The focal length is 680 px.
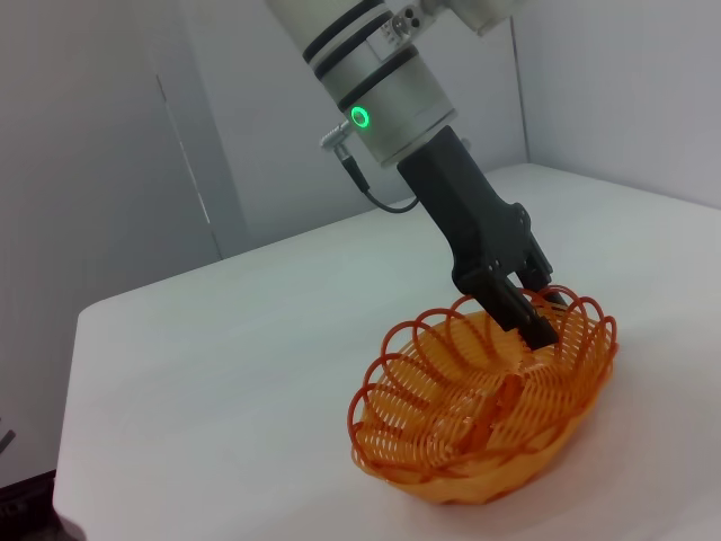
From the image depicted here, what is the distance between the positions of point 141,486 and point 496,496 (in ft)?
0.747

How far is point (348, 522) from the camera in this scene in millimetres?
360

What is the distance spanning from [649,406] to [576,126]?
47.8 cm

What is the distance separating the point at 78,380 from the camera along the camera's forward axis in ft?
1.986

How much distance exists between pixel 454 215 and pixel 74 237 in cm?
88.9

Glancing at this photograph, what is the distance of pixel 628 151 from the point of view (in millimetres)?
723

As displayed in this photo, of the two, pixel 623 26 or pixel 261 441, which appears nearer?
pixel 261 441

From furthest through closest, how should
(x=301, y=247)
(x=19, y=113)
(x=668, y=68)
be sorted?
1. (x=19, y=113)
2. (x=301, y=247)
3. (x=668, y=68)

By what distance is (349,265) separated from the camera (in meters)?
0.715

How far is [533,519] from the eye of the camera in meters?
0.333

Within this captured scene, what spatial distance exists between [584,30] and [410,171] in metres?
0.445

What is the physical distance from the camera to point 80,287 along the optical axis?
113.9 cm

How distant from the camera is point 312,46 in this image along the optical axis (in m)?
0.375

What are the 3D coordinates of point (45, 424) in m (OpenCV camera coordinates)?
(-0.596, 0.282, 1.274)

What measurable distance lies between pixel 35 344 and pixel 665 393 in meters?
1.054

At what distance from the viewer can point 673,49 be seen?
2.026ft

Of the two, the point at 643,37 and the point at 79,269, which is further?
the point at 79,269

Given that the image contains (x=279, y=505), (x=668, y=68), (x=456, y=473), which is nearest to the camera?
(x=456, y=473)

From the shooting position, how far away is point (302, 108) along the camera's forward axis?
832 mm

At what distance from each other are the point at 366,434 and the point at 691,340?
22.1 centimetres

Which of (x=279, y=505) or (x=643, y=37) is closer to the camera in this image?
(x=279, y=505)

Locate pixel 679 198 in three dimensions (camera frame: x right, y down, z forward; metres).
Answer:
(0.304, -0.071, 0.671)

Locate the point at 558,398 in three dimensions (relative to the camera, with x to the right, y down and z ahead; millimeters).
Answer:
(108, 72, 388)
